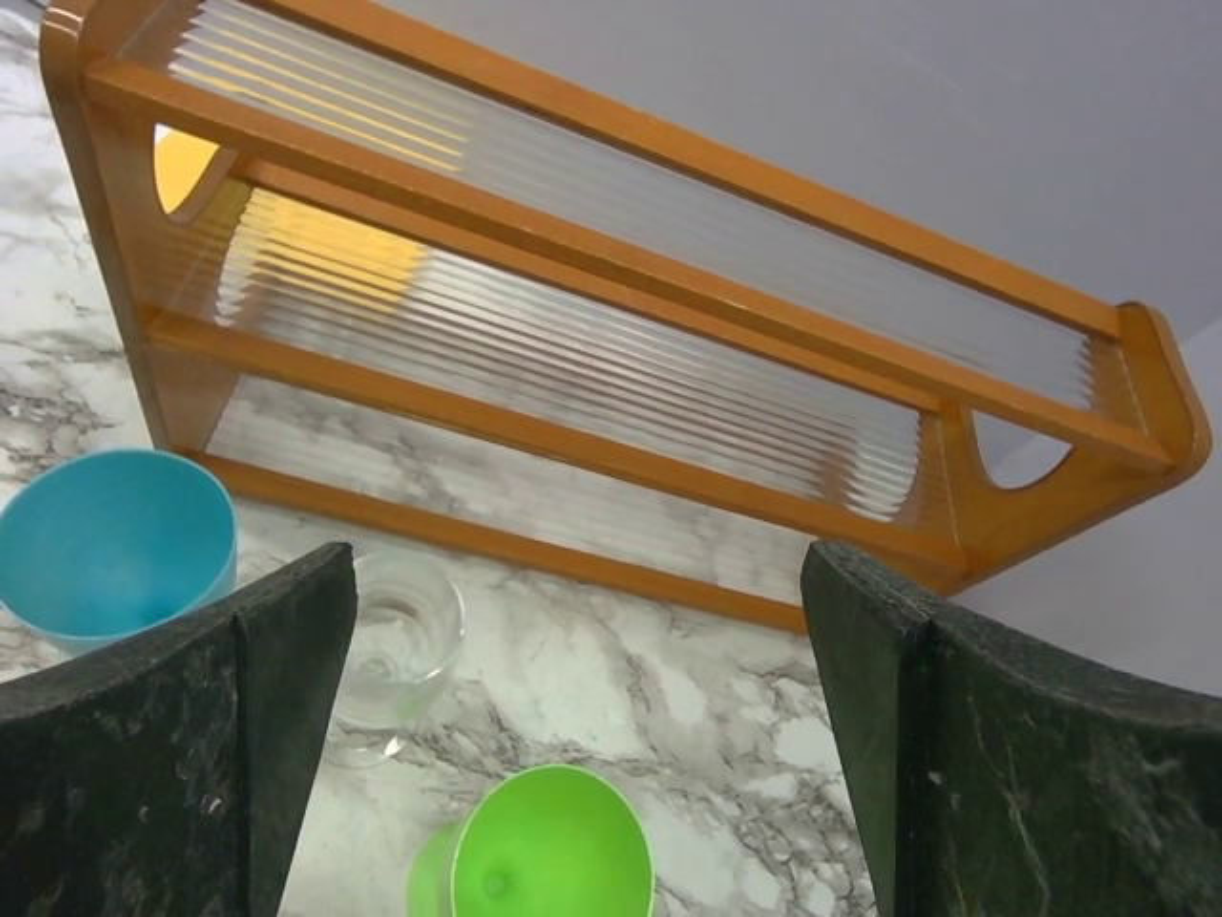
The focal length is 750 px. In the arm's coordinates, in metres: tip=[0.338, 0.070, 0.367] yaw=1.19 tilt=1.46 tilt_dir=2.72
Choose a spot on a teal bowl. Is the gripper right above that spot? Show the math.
Teal bowl: pixel (121, 539)
Going straight down, the gripper lands at: (386, 812)
Gap right in the image ≈ -0.145 m
Gap up in the image ≈ 0.096 m
Image right, in the arm's axes = (cos(yaw), sin(yaw)) = (cos(1.19), sin(1.19)) = (0.372, 0.928)
Image up, in the arm's axes = (-sin(yaw), cos(yaw)) = (-0.928, 0.372)
Move = gap right × image right + gap up × image up = -0.145 × (0.372, 0.928) + 0.096 × (-0.928, 0.372) = (-0.143, -0.099) m
Target = tip + move = (0.338, 0.070) + (-0.143, -0.099) = (0.195, -0.029) m
Length of the move = √((-0.143)² + (-0.099)²) = 0.174 m
Lined up (within 0.02 m)? 0.174 ≥ 0.02, so no
